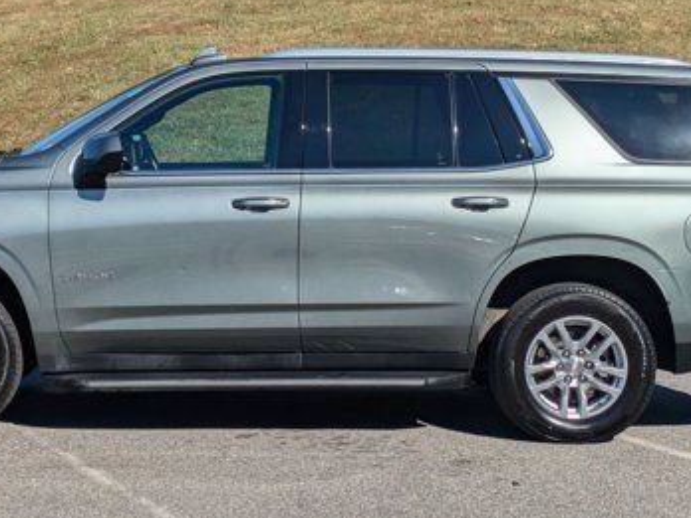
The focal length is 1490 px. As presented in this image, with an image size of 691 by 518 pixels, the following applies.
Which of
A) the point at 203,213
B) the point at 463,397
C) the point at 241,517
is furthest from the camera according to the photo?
the point at 463,397

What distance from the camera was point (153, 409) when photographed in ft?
27.4

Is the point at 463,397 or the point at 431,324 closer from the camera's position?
the point at 431,324

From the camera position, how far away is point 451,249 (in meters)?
7.41

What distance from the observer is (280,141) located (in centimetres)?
758

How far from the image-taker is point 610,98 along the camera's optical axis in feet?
25.2

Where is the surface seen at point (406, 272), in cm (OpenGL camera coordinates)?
(30, -7, -741)

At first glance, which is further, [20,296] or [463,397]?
[463,397]

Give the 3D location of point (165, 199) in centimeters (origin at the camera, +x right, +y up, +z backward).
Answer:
(-90, 30, -740)

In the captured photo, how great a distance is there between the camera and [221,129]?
29.1 feet

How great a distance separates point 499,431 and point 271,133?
1978 millimetres

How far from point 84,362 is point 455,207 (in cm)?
202

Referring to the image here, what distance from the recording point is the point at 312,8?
23456 millimetres

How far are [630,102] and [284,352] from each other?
2.20 m

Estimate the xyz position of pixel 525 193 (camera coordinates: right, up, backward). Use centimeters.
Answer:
(90, 33, -750)

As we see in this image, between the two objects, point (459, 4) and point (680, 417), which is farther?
point (459, 4)

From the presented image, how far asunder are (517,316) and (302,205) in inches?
47.8

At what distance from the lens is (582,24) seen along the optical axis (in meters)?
22.0

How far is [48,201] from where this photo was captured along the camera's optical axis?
24.2 feet

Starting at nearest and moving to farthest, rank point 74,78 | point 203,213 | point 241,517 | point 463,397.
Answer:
point 241,517 → point 203,213 → point 463,397 → point 74,78

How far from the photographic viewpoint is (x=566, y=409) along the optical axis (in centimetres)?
754

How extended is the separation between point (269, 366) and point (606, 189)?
192cm

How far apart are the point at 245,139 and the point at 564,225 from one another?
65.6 inches
